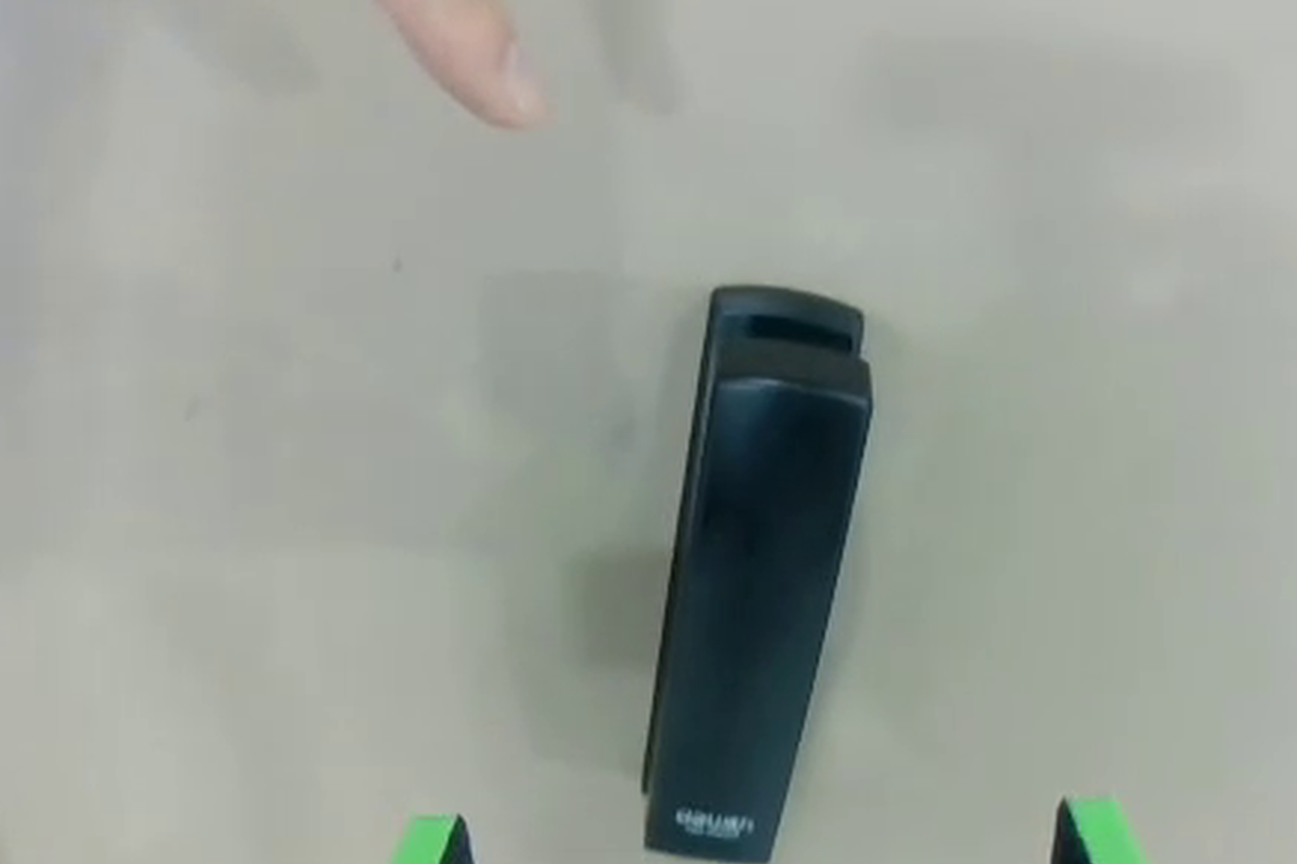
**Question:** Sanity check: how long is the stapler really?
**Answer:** around 12.0 cm

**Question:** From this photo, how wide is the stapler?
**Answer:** around 2.9 cm

